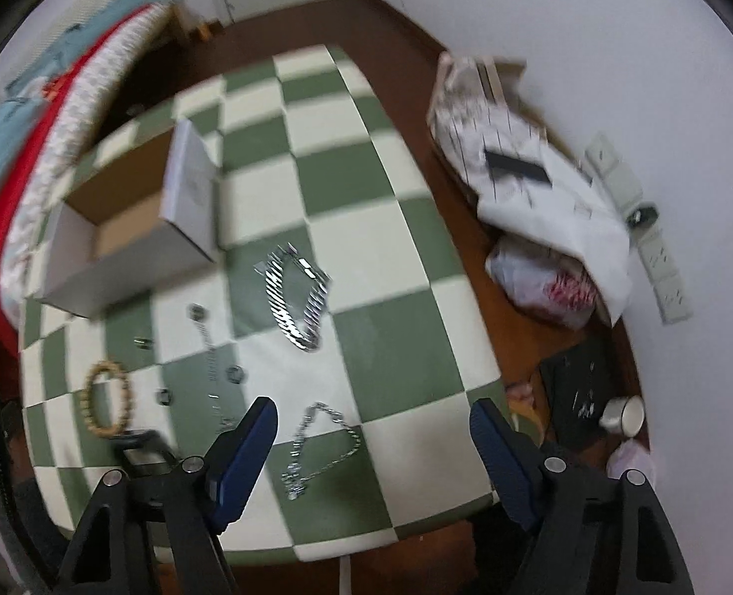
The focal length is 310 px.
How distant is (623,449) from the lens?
0.490 metres

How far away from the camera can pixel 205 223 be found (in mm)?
226

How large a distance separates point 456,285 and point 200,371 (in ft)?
0.683

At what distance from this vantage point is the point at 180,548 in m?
0.039

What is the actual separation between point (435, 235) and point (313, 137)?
6.22 inches

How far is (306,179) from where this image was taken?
257mm

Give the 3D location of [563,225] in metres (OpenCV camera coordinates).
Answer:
(0.348, -0.135, 0.456)

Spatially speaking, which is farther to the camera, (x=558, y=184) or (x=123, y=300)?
(x=558, y=184)

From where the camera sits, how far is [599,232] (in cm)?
44.6

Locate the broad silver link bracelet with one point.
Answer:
[295,301]

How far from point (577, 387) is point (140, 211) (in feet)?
2.873

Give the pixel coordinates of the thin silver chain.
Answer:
(321, 451)

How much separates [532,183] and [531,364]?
1.342 feet

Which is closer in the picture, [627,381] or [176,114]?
[176,114]

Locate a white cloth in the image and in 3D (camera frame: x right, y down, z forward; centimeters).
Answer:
[539, 193], at (35.2, -22.2, 53.2)

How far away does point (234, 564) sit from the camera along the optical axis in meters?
0.158

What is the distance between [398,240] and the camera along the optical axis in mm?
237

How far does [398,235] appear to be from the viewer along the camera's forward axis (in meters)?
0.238

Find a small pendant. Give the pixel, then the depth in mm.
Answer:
(197, 312), 221 mm

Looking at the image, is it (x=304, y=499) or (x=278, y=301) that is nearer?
(x=304, y=499)

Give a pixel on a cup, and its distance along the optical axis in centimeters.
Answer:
(624, 416), 46.7 centimeters

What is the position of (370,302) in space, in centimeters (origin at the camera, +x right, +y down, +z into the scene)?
(0.3, 0.4, 22.2)

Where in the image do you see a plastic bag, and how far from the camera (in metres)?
(549, 287), 0.539 metres
